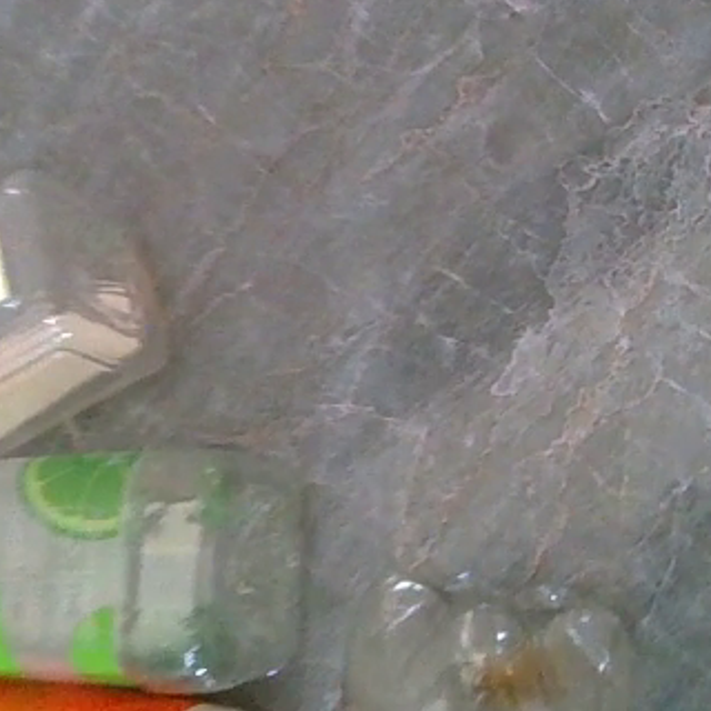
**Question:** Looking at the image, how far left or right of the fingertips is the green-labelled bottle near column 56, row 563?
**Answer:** The left/right displacement of the green-labelled bottle near column 56, row 563 relative to the tool tip is 2.6 in left.

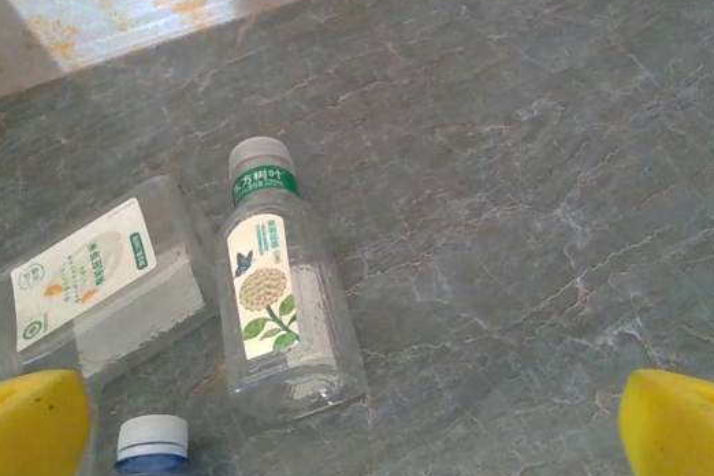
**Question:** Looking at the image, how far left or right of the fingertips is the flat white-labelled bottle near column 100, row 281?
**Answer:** The left/right displacement of the flat white-labelled bottle near column 100, row 281 relative to the tool tip is 5.5 in left.

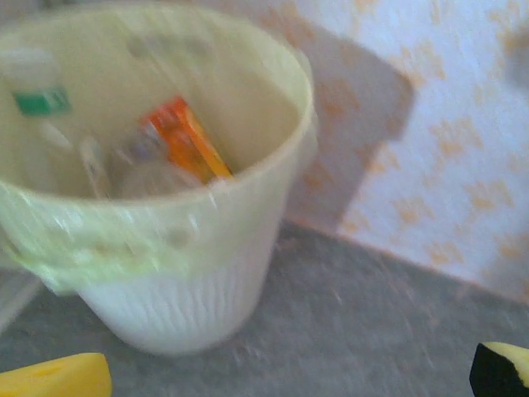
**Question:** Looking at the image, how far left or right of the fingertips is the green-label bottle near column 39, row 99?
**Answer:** The left/right displacement of the green-label bottle near column 39, row 99 relative to the tool tip is 8.3 in left.

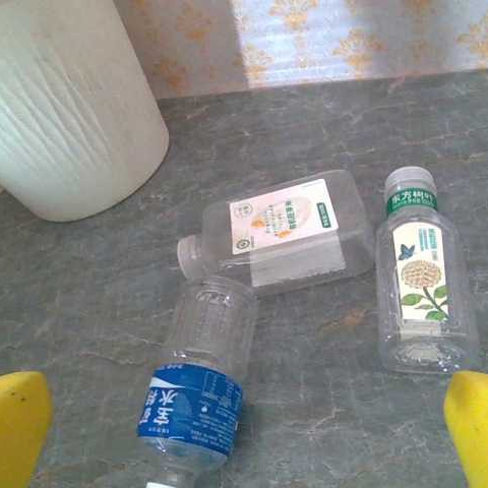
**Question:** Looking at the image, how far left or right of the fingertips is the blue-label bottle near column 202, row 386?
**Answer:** The left/right displacement of the blue-label bottle near column 202, row 386 relative to the tool tip is 1.1 in left.

